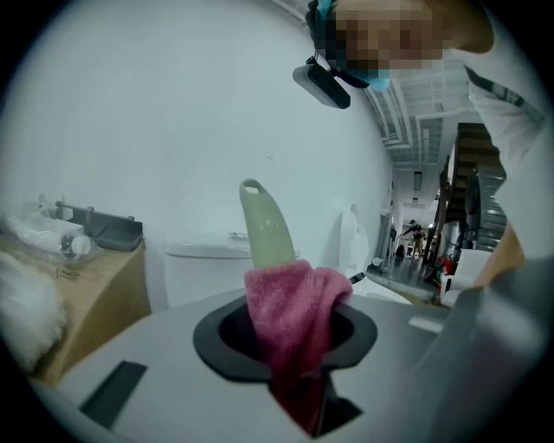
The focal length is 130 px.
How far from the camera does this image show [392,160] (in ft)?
8.058

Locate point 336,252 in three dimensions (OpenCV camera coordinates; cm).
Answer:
(46.5, 26.1, 99.2)

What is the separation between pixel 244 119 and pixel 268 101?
0.616 feet

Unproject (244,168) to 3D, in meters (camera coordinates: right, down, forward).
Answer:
(-0.135, -0.203, 0.482)

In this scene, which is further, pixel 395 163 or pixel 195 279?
pixel 395 163

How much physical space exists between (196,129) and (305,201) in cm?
59.4

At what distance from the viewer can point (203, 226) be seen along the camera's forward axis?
416 millimetres

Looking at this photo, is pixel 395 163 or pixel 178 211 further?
pixel 395 163

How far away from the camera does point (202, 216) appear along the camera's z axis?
412 millimetres

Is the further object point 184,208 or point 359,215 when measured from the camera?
point 359,215

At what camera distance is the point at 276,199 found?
0.589m

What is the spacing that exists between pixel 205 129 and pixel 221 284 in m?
0.499

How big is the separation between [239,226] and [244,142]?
1.104 ft

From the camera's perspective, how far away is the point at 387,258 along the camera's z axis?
166.7 centimetres

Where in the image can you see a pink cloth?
[293,311]

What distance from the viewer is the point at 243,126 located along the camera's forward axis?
1.487 feet

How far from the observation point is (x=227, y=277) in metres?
0.269

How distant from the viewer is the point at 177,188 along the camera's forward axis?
35.3 cm
